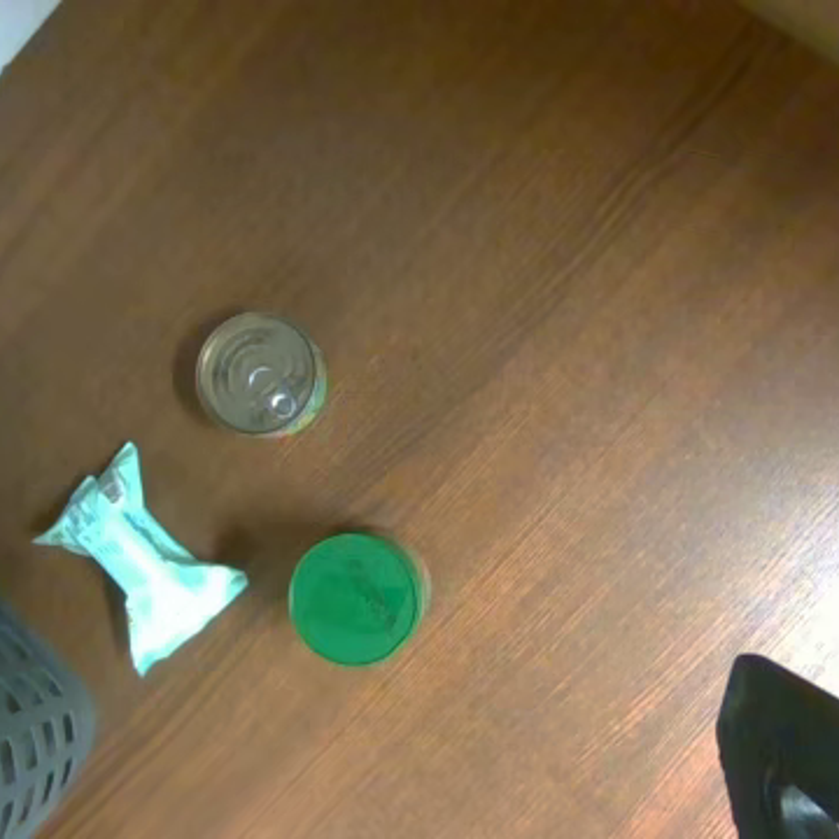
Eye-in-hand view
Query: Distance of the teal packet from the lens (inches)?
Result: 17.4 inches.
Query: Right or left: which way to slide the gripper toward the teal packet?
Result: Left.
